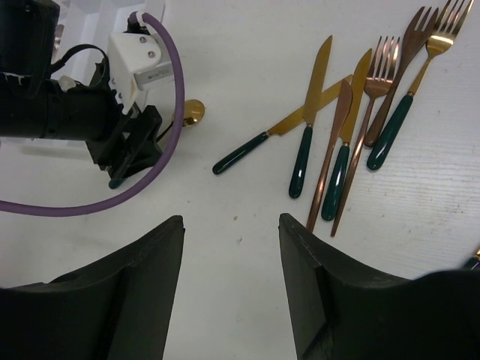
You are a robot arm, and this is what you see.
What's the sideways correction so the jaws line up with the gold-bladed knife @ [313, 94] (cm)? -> 9.0cm to the right.
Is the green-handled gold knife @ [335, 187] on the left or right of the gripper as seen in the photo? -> Right.
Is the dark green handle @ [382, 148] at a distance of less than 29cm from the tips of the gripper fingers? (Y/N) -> Y.
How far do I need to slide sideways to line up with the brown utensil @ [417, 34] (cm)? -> 19.2cm to the right.
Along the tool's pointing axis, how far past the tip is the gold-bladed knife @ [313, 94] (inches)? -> ~8.5in.
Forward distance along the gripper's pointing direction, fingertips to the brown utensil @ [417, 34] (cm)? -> ~23.6cm.
